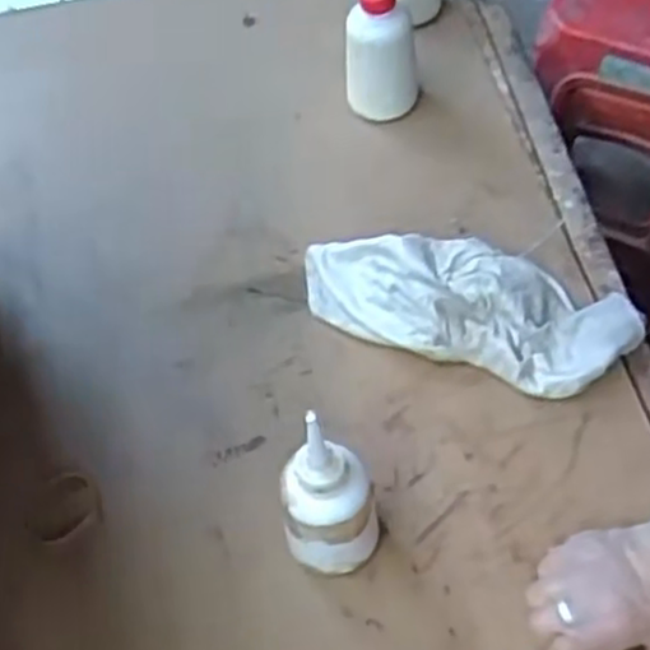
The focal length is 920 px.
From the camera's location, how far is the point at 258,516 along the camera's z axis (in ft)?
2.064

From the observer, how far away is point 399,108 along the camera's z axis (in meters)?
0.844

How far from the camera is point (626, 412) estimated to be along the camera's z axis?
0.663 metres

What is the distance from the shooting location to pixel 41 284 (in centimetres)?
78.6

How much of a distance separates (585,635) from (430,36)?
0.598 metres

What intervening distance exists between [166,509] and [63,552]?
77mm

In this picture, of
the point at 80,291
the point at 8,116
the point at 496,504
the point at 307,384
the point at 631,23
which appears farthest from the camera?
the point at 631,23

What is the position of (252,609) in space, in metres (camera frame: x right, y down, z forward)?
(-0.048, 0.190, 0.598)

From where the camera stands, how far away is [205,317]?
753 millimetres

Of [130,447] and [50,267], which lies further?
[50,267]

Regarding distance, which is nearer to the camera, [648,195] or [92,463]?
[92,463]

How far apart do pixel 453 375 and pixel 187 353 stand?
21.2 cm

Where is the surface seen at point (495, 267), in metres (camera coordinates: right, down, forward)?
(0.127, -0.043, 0.695)

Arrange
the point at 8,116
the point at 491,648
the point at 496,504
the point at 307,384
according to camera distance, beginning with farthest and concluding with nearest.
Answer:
the point at 8,116 > the point at 307,384 > the point at 496,504 > the point at 491,648

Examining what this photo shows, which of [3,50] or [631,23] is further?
[631,23]

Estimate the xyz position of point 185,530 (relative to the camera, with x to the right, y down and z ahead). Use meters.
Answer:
(-0.097, 0.144, 0.629)

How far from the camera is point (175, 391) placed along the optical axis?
2.360 ft

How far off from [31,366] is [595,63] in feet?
2.707

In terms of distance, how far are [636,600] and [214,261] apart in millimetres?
428

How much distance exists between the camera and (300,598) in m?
0.603

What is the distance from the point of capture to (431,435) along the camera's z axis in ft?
2.182

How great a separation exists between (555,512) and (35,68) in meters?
0.671

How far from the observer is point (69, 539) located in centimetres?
63.0
